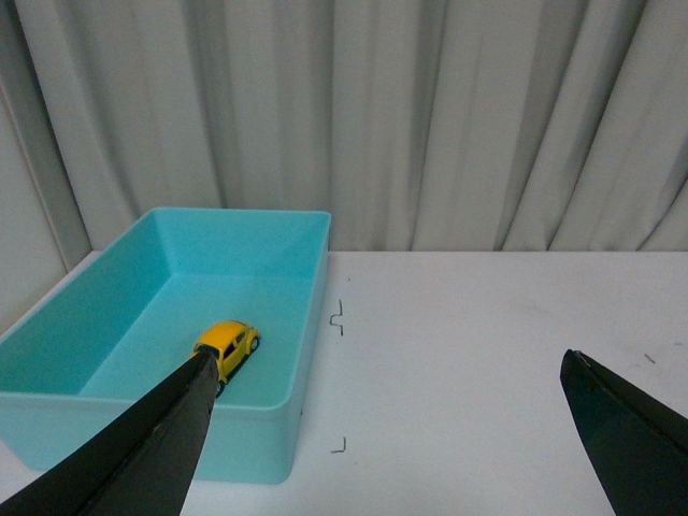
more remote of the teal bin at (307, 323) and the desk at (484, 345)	the desk
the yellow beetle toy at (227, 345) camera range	0.40 m
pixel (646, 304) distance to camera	0.57 m
